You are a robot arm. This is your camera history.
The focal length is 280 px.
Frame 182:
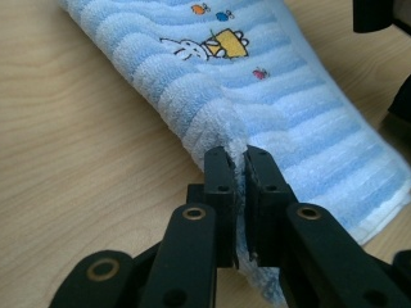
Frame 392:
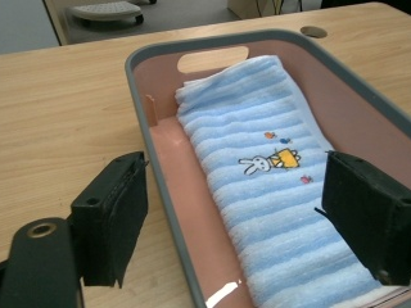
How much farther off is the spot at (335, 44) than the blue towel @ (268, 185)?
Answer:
0.232 metres.
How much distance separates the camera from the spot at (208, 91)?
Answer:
0.301 metres.
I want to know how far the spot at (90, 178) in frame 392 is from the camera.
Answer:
0.270 metres.
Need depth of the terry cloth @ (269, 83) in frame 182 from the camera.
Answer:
0.177 metres.
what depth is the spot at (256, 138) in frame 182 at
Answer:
0.135 metres.
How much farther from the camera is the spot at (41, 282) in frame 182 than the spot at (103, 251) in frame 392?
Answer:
0.035 metres.
